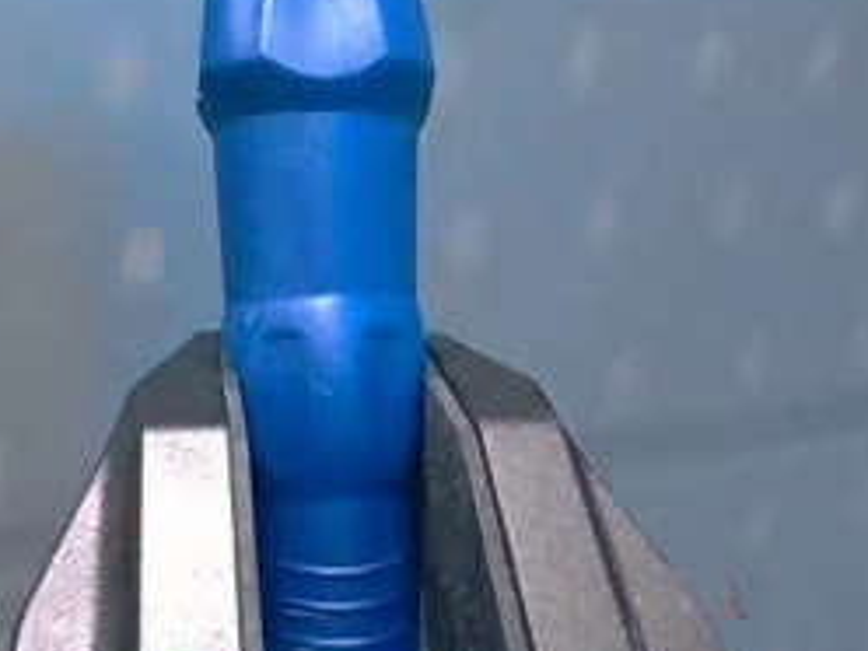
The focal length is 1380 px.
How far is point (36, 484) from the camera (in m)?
0.175
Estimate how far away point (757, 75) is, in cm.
23.2
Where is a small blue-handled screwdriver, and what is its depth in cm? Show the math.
Pixel: (313, 40)
Endpoints: (225, 319), (417, 316)
Size in the image = √((417 - 225)² + (319 - 316)²) = 192 px
Physical size ≈ 2.4 cm
Depth = focal length · physical size / size in the image = 1380 · 2.4 / 192 = 17.2 cm
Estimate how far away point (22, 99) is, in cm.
17.9
